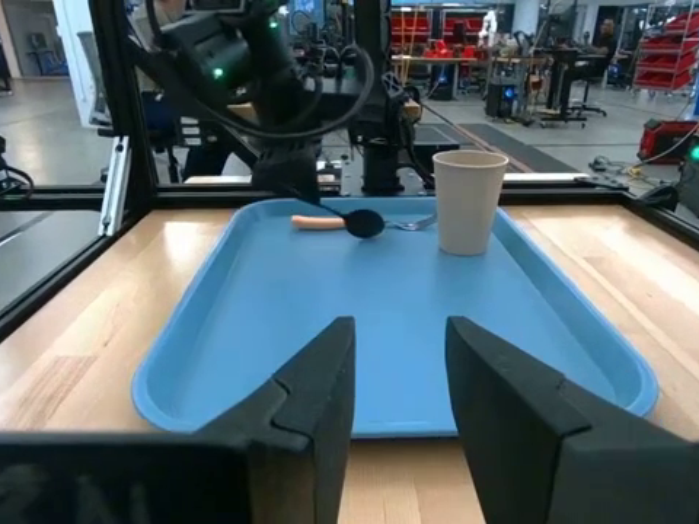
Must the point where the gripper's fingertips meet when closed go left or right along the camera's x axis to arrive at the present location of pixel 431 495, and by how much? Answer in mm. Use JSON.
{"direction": "right", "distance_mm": 33}

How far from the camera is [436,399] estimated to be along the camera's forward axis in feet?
1.057

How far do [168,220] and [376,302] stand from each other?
0.368 meters

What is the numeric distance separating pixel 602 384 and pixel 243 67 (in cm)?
38.5

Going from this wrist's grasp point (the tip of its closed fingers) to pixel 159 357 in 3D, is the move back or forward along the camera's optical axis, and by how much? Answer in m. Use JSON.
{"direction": "forward", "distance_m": 0.225}

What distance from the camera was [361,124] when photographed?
0.654 metres

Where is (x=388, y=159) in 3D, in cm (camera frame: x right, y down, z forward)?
(5.7, -15.0, 68.8)

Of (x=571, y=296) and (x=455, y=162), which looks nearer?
(x=571, y=296)

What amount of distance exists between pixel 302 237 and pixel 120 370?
0.277 meters

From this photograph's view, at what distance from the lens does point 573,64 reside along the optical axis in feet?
14.431

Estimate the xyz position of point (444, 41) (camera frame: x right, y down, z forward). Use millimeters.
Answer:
(947, -2186, 4625)

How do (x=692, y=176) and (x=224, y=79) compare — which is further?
(x=692, y=176)

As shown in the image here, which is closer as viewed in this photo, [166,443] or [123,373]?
[166,443]

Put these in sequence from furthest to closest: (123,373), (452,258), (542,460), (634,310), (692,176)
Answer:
(692,176), (452,258), (634,310), (123,373), (542,460)

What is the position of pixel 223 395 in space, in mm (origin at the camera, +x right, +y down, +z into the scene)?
(-86, 91, 325)

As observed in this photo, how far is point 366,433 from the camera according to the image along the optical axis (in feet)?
0.880

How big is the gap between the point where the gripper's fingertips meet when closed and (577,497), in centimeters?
5.7

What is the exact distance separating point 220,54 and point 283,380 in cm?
39.2

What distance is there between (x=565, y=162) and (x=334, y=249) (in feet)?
10.421

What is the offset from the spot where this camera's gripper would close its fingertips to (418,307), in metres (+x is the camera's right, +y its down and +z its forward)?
(0.052, 0.024, 0.324)

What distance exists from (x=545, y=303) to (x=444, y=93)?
16.076 ft

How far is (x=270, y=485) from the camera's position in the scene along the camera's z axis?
4.1cm

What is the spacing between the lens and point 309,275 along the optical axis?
494 mm

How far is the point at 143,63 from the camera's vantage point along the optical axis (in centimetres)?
60.6

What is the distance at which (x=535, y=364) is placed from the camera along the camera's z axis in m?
0.081

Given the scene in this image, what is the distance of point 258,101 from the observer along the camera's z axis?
446mm

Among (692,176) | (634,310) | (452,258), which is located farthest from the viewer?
(692,176)
